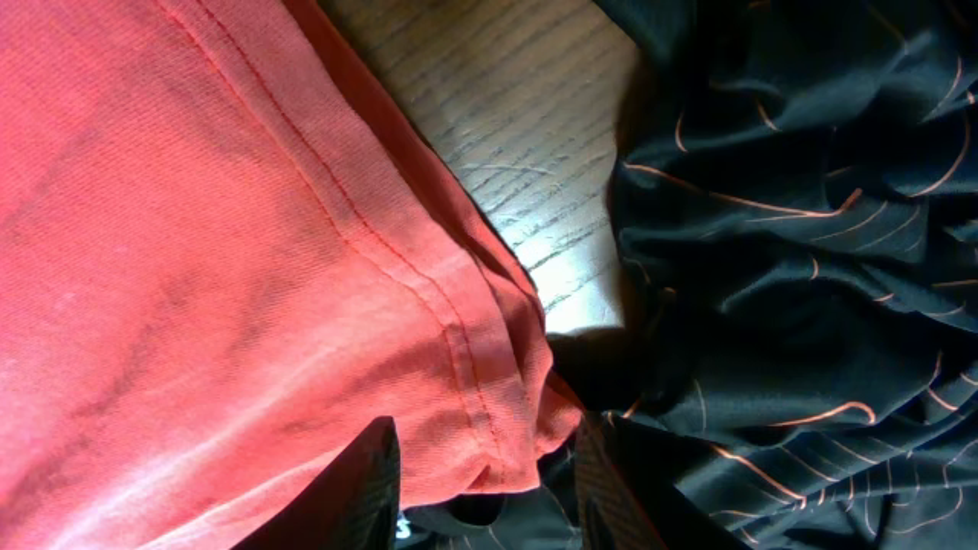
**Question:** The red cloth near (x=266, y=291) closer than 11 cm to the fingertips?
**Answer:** Yes.

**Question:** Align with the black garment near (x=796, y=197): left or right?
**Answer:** Right.

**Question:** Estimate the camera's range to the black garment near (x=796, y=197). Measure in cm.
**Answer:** About 11.1 cm.

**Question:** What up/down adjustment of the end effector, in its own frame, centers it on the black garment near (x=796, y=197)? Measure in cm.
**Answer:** 4.0 cm up.

